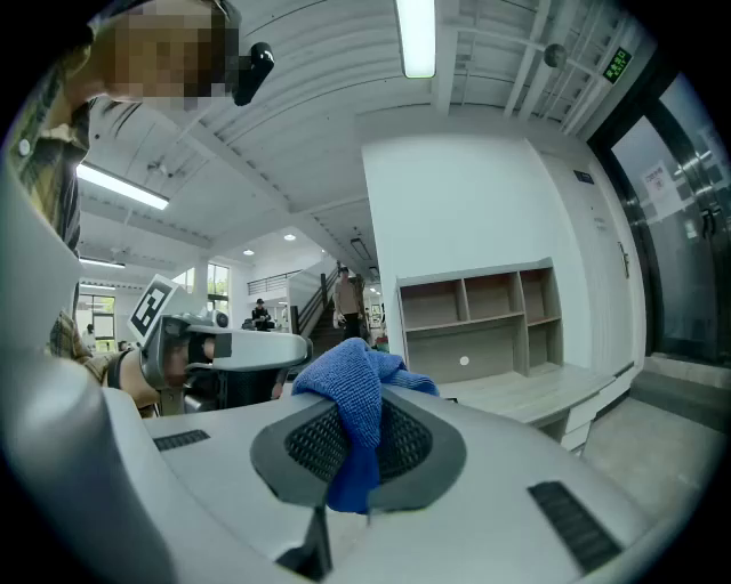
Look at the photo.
Prompt: Judging from the image, how far is pixel [385, 392] from the cloth near [351, 395]?
Response: About 0.02m

Prompt: Depth estimate for the cloth near [351, 395], please.
Response: About 0.08m

Prompt: I want to know how far pixel [316, 311] is from pixel [264, 259].
Response: About 2.21m

Prompt: For pixel [385, 392] and pixel [337, 202], whose distance to the camera is larger?
Response: Pixel [337, 202]

Prompt: Given pixel [231, 178] and pixel [283, 189], return the one farther from the camera.
Response: Pixel [283, 189]

Prompt: From the viewpoint of this shot, is pixel [264, 259] under 8m away? Reply YES or NO.
Response: YES

Prompt: Roughly how far is pixel [283, 189] from pixel [231, 178] in the actual scene?
Response: About 0.68m

